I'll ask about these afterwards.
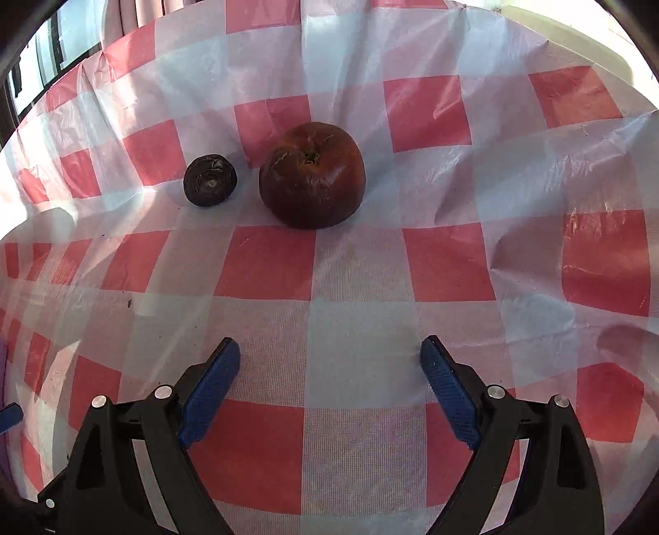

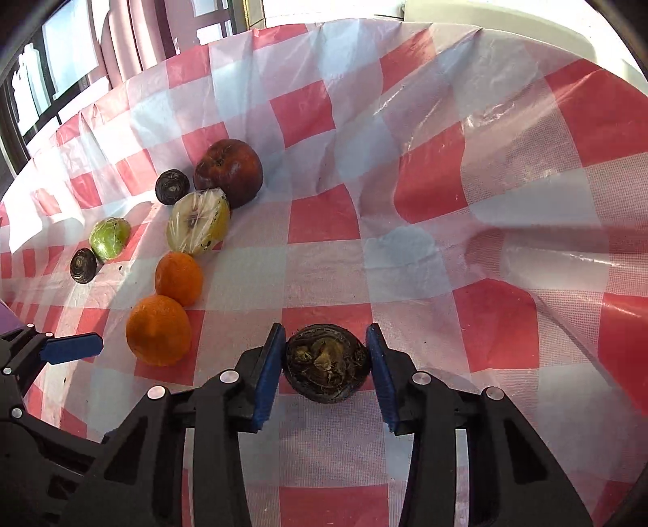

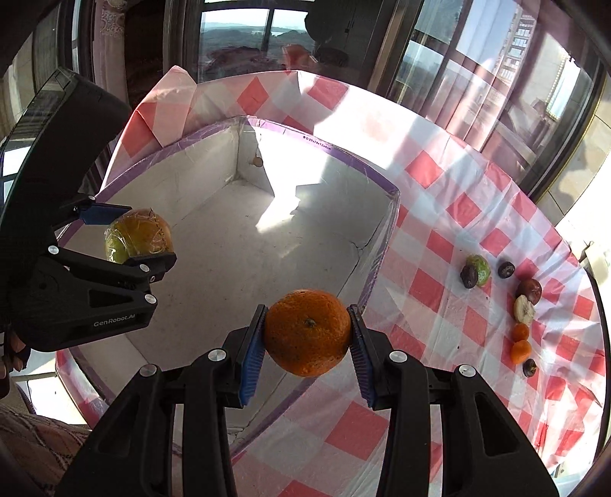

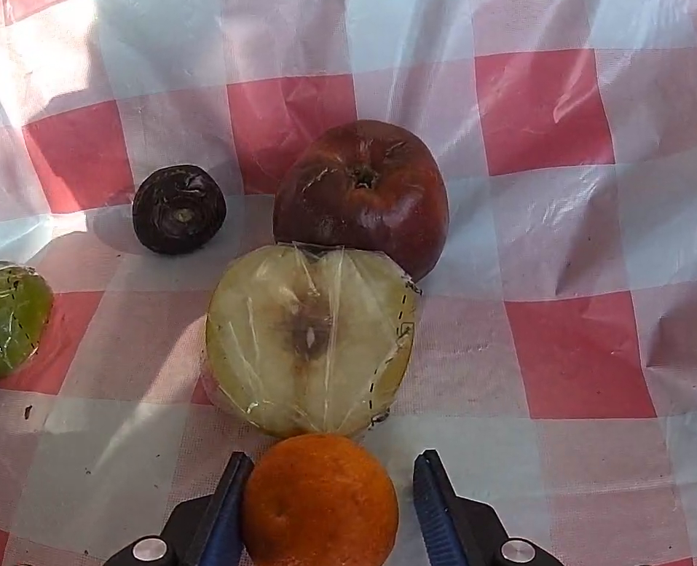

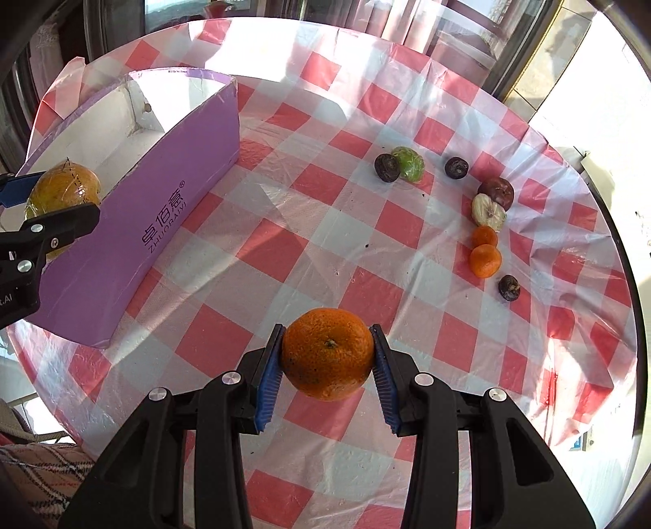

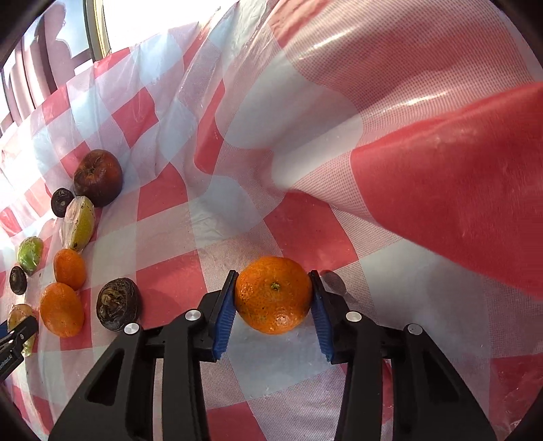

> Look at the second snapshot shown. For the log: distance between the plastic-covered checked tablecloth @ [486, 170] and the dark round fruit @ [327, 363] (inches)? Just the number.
4.2
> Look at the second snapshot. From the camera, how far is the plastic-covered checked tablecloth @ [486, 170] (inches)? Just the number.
3.3
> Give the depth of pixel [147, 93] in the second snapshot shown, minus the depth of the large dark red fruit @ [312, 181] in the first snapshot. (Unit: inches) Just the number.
1.0
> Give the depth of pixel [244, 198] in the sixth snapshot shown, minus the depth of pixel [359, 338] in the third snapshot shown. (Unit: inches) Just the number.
2.6
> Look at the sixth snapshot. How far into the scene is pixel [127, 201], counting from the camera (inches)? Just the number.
7.5
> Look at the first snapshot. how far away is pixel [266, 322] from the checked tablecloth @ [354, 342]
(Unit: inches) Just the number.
2.0
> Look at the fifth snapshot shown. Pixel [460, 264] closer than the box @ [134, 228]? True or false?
false
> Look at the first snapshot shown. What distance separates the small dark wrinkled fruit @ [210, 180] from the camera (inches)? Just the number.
6.5
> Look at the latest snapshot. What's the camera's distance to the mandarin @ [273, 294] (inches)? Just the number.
3.6
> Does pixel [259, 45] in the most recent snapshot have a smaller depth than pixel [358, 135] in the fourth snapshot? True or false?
true
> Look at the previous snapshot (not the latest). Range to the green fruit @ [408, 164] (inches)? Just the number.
12.7
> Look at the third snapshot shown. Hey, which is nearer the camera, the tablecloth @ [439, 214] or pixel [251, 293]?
pixel [251, 293]
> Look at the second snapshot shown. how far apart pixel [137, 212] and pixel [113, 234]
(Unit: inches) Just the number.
2.5
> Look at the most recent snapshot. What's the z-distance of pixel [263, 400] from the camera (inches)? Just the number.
3.4
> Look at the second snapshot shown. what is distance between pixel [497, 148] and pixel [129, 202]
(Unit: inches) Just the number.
15.0
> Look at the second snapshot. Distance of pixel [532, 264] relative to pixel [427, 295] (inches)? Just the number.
3.2
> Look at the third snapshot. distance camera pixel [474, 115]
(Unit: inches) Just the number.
17.2
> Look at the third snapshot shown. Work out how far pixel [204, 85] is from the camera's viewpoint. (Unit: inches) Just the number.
8.6
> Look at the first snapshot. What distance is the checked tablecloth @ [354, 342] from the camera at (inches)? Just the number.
5.4
